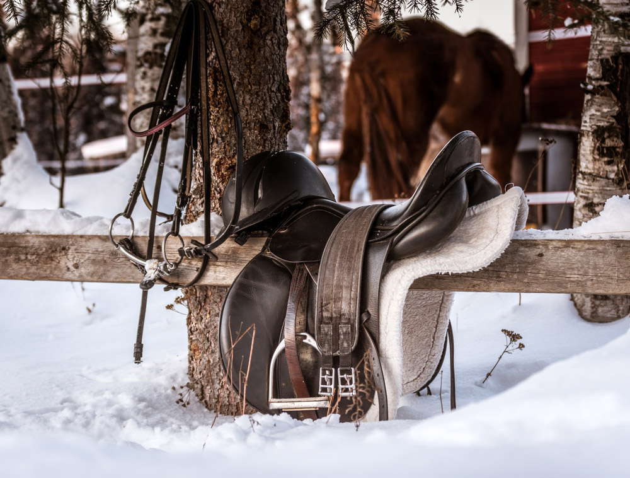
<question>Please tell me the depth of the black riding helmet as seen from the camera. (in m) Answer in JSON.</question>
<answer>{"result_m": 1.54}</answer>
